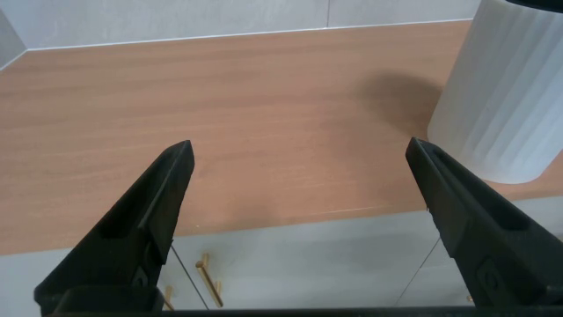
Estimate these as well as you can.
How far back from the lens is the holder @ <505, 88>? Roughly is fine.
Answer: 29 centimetres
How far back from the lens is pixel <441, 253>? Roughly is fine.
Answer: 47 centimetres
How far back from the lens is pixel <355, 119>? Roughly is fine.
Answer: 45 centimetres
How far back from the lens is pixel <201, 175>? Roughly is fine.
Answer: 36 centimetres
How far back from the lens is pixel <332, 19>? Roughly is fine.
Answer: 73 centimetres
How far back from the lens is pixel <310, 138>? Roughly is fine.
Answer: 41 centimetres
